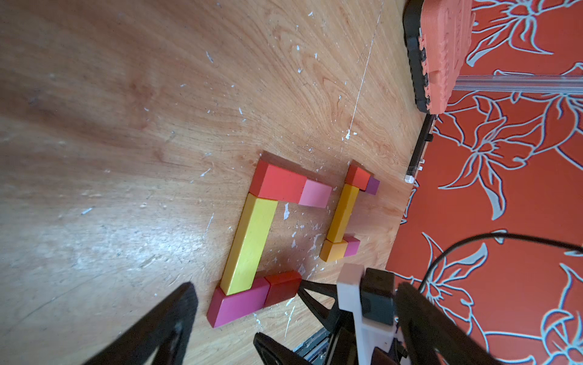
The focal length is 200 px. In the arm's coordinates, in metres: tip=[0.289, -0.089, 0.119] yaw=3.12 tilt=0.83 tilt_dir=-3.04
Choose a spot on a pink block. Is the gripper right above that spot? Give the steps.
Pink block: at (227, 308)
Where the gripper would land: (198, 211)
Gap right in the picture ≈ 0.006 m
Gap up in the picture ≈ -0.095 m
Picture right, in the arm's axes = (cos(yaw), sin(yaw)) = (cos(3.12), sin(3.12)) = (-1.000, 0.022)
Picture up, in the arm's axes = (-sin(yaw), cos(yaw)) = (-0.022, -1.000)
Move = gap right × picture right + gap up × picture up = 0.006 × (-1.000, 0.022) + (-0.095) × (-0.022, -1.000) = (-0.004, 0.095) m
Goal = tip + move = (0.289, -0.089) + (-0.004, 0.095) = (0.285, 0.006) m
Distance to move = √((-0.004)² + 0.095²) = 0.095 m
Lined up (within 0.02 m)? 0.095 ≥ 0.02, so no
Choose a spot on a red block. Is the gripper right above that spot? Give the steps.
Red block: at (276, 184)
Where the gripper would land: (198, 211)
Gap right in the picture ≈ 0.068 m
Gap up in the picture ≈ 0.004 m
Picture right, in the arm's axes = (cos(yaw), sin(yaw)) = (cos(3.12), sin(3.12)) = (-1.000, 0.022)
Picture up, in the arm's axes = (-sin(yaw), cos(yaw)) = (-0.022, -1.000)
Move = gap right × picture right + gap up × picture up = 0.068 × (-1.000, 0.022) + 0.004 × (-0.022, -1.000) = (-0.068, -0.003) m
Goal = tip + move = (0.289, -0.089) + (-0.068, -0.003) = (0.221, -0.092) m
Distance to move = √((-0.068)² + (-0.003)²) = 0.068 m
Lined up (within 0.02 m)? 0.068 ≥ 0.02, so no
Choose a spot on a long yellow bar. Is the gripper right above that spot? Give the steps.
Long yellow bar: at (258, 213)
Where the gripper would land: (198, 211)
Gap right in the picture ≈ 0.046 m
Gap up in the picture ≈ -0.017 m
Picture right, in the arm's axes = (cos(yaw), sin(yaw)) = (cos(3.12), sin(3.12)) = (-1.000, 0.022)
Picture up, in the arm's axes = (-sin(yaw), cos(yaw)) = (-0.022, -1.000)
Move = gap right × picture right + gap up × picture up = 0.046 × (-1.000, 0.022) + (-0.017) × (-0.022, -1.000) = (-0.046, 0.018) m
Goal = tip + move = (0.289, -0.089) + (-0.046, 0.018) = (0.243, -0.071) m
Distance to move = √((-0.046)² + 0.018²) = 0.049 m
Lined up (within 0.02 m)? 0.049 ≥ 0.02, so no
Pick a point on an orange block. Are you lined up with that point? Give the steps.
Orange block: at (357, 176)
Where the gripper would land: (198, 211)
Gap right in the picture ≈ 0.235 m
Gap up in the picture ≈ -0.036 m (measured parallel to the ground, though from here the point appears above the landing spot)
Picture right, in the arm's axes = (cos(yaw), sin(yaw)) = (cos(3.12), sin(3.12)) = (-1.000, 0.022)
Picture up, in the arm's axes = (-sin(yaw), cos(yaw)) = (-0.022, -1.000)
Move = gap right × picture right + gap up × picture up = 0.235 × (-1.000, 0.022) + (-0.036) × (-0.022, -1.000) = (-0.234, 0.041) m
Goal = tip + move = (0.289, -0.089) + (-0.234, 0.041) = (0.055, -0.048) m
Distance to move = √((-0.234)² + 0.041²) = 0.238 m
Lined up (within 0.02 m)? 0.238 ≥ 0.02, so no
